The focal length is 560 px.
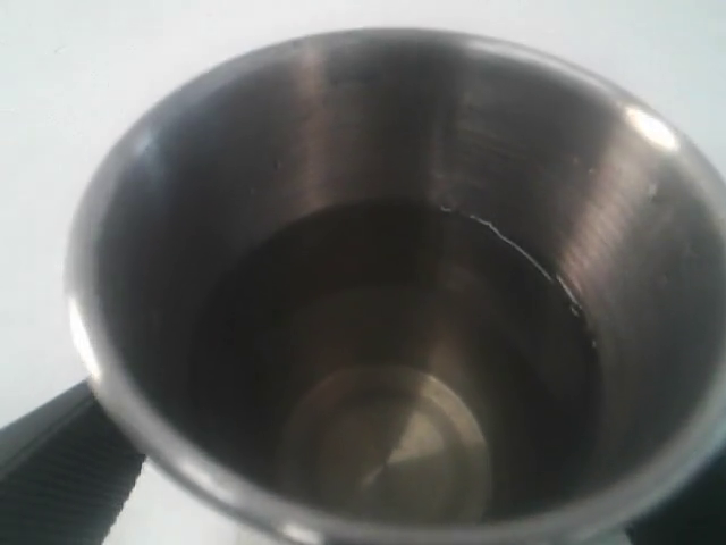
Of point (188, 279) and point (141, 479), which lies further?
point (141, 479)

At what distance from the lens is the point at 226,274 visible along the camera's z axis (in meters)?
0.111

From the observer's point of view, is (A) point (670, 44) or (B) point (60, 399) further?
(A) point (670, 44)

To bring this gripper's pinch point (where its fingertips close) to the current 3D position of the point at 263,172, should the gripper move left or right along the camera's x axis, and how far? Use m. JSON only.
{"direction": "left", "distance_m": 0.020}

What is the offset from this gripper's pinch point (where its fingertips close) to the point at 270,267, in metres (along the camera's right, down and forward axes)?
(-0.022, -0.028, 0.002)

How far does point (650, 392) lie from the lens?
0.085 meters

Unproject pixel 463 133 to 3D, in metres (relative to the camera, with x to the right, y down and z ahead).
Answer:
(0.020, -0.022, 0.109)

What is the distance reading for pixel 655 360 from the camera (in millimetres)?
85

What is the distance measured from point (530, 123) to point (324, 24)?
0.960 feet

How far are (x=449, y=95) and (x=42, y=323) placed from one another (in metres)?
0.170

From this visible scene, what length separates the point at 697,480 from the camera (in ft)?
0.279

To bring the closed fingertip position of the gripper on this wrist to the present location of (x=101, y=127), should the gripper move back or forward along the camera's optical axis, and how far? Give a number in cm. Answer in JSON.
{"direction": "forward", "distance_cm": 15.9}

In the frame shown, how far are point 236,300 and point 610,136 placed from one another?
77 mm

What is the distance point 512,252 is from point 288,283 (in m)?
0.050

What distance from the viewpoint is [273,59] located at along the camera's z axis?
0.094 m

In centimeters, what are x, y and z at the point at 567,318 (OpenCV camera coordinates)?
(4.1, 1.4, 11.3)

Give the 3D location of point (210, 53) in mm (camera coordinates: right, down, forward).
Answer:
(-89, -114, 331)

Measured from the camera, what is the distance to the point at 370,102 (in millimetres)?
105

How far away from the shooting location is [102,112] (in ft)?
0.940

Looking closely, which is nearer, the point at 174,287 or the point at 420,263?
the point at 174,287

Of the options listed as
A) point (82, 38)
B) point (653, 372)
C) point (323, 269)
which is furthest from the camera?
point (82, 38)

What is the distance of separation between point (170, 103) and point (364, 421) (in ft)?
0.335

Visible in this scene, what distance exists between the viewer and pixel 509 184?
11.1 cm

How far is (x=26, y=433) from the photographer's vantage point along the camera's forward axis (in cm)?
8.5

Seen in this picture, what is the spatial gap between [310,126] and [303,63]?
0.012m

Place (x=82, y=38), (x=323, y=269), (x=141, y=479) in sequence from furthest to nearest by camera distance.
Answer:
1. (x=82, y=38)
2. (x=141, y=479)
3. (x=323, y=269)

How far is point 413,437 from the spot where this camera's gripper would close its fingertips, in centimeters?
4.0
